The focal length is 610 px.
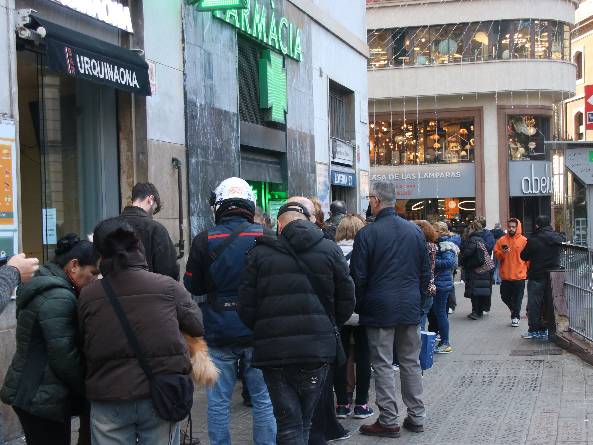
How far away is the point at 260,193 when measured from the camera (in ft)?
36.9

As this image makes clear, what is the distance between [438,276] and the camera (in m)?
8.23

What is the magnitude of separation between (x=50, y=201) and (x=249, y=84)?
186 inches

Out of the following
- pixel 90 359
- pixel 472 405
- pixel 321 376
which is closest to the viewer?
pixel 90 359

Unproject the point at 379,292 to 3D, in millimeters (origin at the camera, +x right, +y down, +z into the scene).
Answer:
(691, 583, 5021)

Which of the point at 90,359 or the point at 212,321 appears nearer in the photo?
the point at 90,359

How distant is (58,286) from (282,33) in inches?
362

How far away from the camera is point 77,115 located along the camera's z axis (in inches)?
288

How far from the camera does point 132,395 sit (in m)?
2.90

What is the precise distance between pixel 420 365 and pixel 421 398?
70cm

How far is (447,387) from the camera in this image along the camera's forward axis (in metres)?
6.56

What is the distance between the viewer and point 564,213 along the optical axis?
18576mm

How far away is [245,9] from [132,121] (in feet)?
10.7

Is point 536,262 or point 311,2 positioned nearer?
point 536,262

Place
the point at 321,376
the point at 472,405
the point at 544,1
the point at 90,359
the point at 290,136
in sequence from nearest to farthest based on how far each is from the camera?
1. the point at 90,359
2. the point at 321,376
3. the point at 472,405
4. the point at 290,136
5. the point at 544,1

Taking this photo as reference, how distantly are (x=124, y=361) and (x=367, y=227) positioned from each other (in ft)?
9.03

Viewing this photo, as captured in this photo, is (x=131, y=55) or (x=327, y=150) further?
(x=327, y=150)

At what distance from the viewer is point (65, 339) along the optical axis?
3.04 meters

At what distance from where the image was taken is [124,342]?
289cm

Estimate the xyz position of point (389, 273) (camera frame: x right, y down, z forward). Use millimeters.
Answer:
(769, 420, 5028)

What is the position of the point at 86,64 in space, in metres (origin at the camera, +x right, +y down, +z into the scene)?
(-2.18, -1.64, 6.36)

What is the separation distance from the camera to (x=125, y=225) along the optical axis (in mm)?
3039

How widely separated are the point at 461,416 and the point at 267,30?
25.3ft
